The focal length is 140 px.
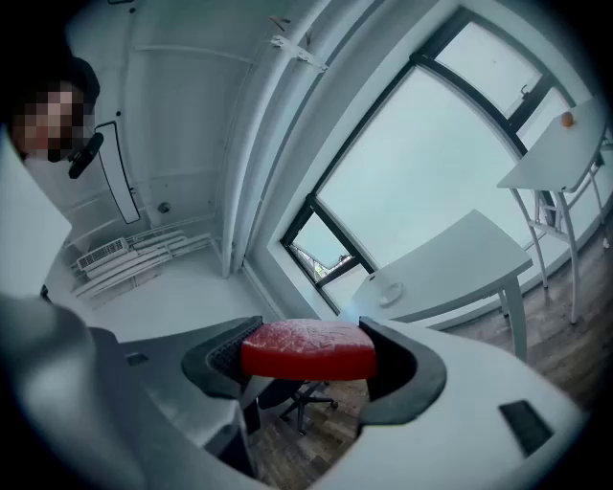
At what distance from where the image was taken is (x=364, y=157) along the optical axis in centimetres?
111.9

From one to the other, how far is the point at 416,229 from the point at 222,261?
2429 mm

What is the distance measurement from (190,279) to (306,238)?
2133 mm

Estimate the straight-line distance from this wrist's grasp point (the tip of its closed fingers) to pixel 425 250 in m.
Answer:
0.874

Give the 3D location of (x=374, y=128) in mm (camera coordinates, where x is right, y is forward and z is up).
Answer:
(566, 955, 966)

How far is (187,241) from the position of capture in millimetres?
1977

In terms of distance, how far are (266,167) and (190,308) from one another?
2432mm

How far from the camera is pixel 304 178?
122.7 cm

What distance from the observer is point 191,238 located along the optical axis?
204.0 centimetres

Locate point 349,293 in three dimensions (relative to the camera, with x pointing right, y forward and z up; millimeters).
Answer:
(542, 1786, -651)

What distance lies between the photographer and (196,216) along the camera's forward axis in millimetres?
2335

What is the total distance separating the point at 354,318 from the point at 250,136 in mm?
1232

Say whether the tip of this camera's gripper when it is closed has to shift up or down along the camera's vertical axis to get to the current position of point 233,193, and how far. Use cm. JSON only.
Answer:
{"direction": "up", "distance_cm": 47.3}

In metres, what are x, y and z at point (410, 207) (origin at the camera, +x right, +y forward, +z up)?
(0.853, 1.030, 0.302)

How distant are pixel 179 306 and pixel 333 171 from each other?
2.958 meters

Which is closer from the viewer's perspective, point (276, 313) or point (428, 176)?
point (428, 176)

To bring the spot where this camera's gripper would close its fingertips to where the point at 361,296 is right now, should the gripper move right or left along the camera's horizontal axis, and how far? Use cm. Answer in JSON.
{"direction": "right", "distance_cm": 34.9}

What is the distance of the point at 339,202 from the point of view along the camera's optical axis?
145.4cm

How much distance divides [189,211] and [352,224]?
272.8 centimetres

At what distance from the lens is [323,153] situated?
1086 mm

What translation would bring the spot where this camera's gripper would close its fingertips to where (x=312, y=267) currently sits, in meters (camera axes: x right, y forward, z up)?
(0.085, 2.051, -0.310)

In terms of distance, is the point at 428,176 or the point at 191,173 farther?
the point at 191,173

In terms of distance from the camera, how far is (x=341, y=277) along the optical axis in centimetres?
177.3

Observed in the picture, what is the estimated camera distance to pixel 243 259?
7.640ft

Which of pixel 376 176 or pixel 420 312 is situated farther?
pixel 376 176

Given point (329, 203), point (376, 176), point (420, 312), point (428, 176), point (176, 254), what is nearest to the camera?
point (420, 312)

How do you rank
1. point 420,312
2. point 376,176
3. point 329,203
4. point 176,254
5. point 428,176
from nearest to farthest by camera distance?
1. point 420,312
2. point 428,176
3. point 376,176
4. point 329,203
5. point 176,254
